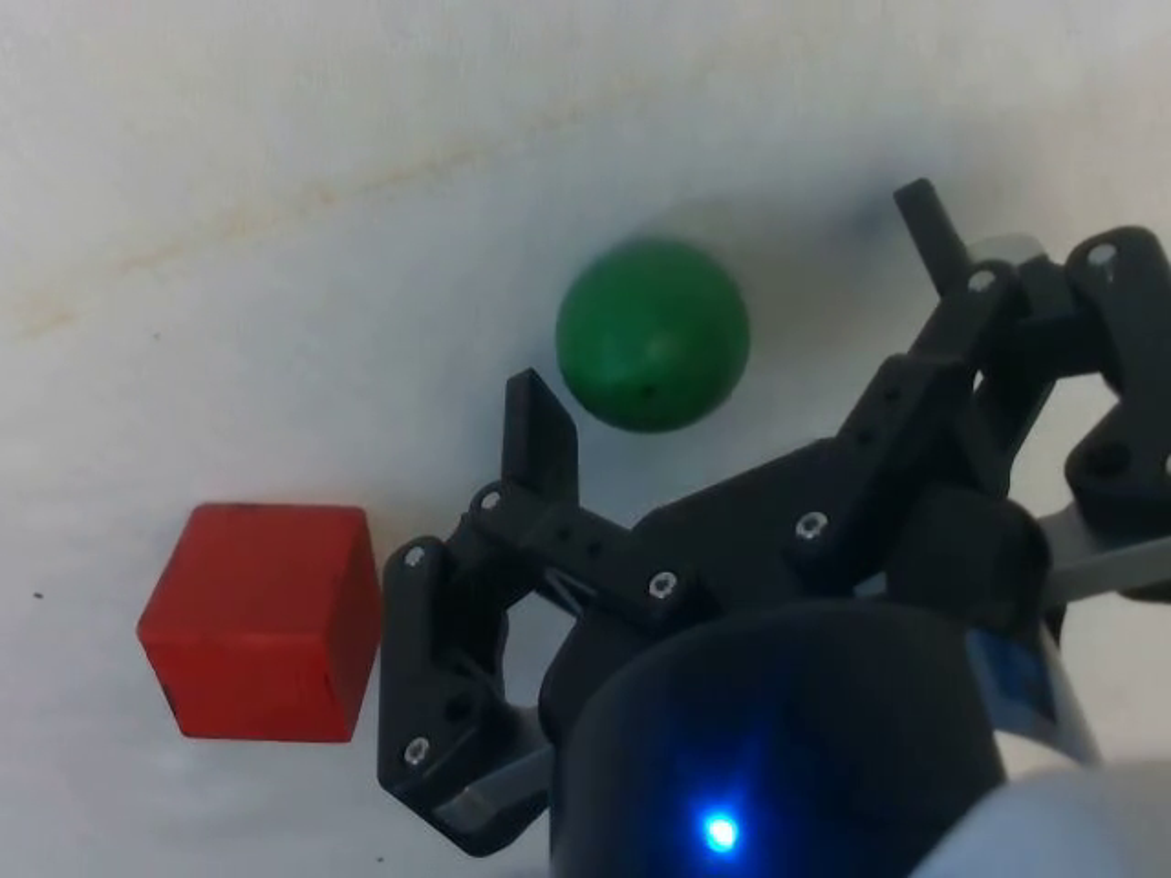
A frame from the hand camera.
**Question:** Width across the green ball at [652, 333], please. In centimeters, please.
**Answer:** 4.2 centimeters

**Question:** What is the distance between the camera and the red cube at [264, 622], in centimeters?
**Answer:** 29.3 centimeters

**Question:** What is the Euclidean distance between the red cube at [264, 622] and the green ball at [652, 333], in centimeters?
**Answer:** 13.5 centimeters

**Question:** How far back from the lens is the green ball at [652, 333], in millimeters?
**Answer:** 232 millimeters

